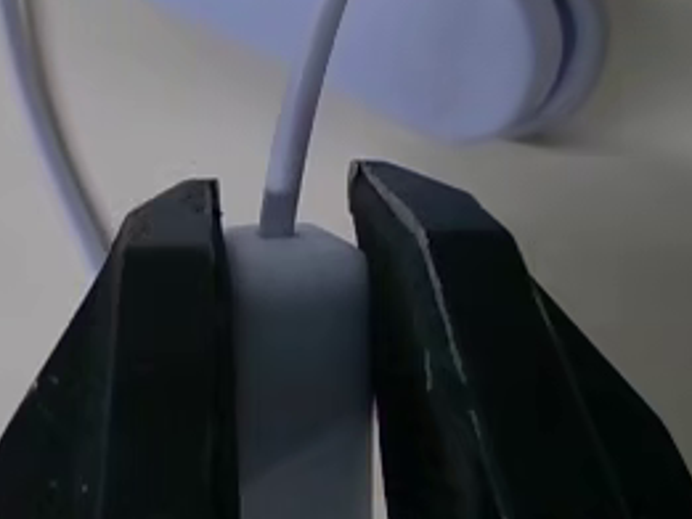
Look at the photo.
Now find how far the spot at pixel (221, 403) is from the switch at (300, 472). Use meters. About 0.019 meters, straight-line.
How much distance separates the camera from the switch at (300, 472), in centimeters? Roughly 8.5 centimeters.
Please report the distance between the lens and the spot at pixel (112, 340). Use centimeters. The spot at pixel (112, 340) sits about 7.2 centimeters away.
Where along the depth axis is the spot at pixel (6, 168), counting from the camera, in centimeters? The spot at pixel (6, 168) sits about 19.1 centimeters away.
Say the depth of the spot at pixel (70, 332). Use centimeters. 7.7 centimeters, roughly.
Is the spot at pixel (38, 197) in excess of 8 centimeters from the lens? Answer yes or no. Yes
